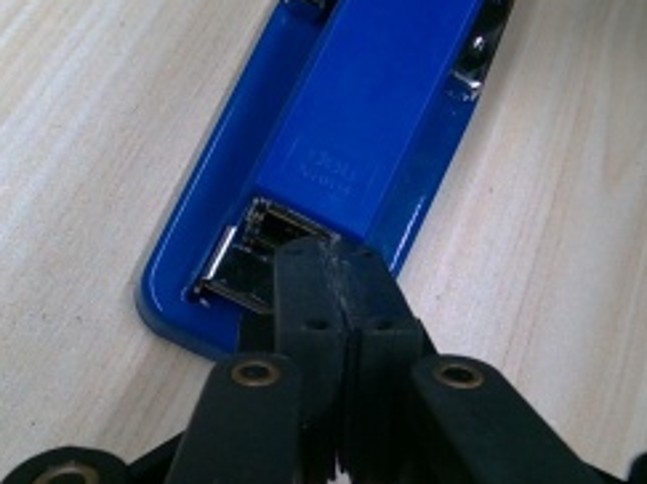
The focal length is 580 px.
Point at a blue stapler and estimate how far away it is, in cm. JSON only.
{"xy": [328, 147], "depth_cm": 12.2}
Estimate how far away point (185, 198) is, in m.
0.132
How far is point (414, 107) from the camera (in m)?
0.127
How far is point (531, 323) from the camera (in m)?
0.143
